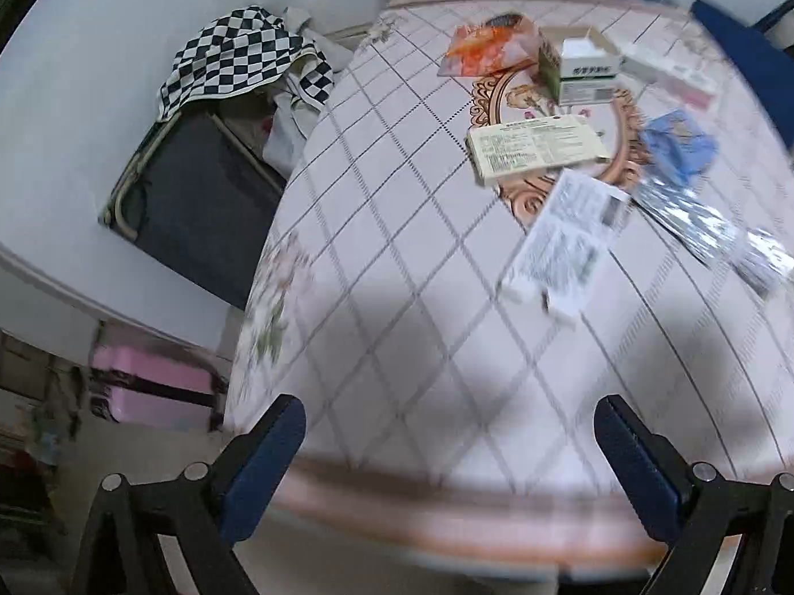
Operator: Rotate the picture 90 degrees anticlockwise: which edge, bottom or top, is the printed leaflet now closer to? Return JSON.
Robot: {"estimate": "top"}
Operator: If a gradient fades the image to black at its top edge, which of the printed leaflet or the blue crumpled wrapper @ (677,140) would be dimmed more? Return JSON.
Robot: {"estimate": "the blue crumpled wrapper"}
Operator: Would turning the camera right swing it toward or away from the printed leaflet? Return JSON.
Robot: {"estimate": "toward"}
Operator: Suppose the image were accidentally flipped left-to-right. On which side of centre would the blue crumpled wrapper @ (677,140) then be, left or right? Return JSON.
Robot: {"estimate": "left"}
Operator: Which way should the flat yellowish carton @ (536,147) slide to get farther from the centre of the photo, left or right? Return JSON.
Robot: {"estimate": "right"}
